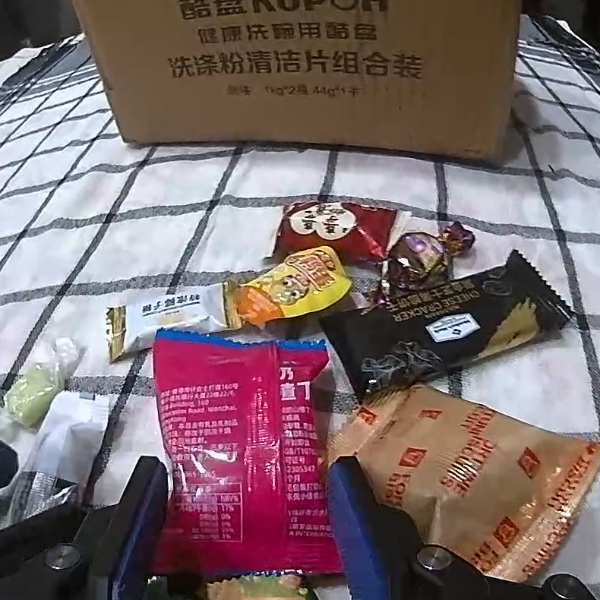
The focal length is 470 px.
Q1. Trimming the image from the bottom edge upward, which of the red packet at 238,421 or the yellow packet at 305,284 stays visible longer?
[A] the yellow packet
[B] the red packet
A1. A

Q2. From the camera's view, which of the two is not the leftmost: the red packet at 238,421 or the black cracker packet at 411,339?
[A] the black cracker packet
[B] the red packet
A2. A

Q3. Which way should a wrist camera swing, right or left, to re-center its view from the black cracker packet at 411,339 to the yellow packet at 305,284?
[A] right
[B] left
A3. B

